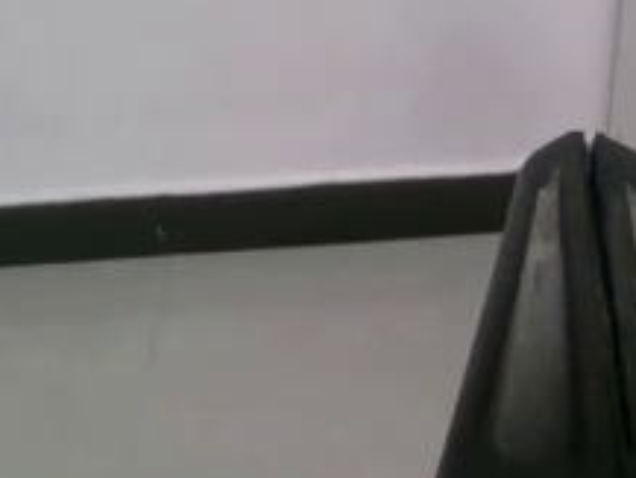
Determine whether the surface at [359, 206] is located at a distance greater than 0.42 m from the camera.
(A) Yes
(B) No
A
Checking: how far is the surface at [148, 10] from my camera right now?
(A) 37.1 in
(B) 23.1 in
B
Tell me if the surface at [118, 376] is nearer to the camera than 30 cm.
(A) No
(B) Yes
A
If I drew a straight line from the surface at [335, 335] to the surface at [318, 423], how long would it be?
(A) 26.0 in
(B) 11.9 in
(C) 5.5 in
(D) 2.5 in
D
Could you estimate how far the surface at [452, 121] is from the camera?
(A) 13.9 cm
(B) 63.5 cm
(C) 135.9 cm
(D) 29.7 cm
B
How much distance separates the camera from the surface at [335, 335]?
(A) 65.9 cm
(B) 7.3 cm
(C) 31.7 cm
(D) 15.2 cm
A
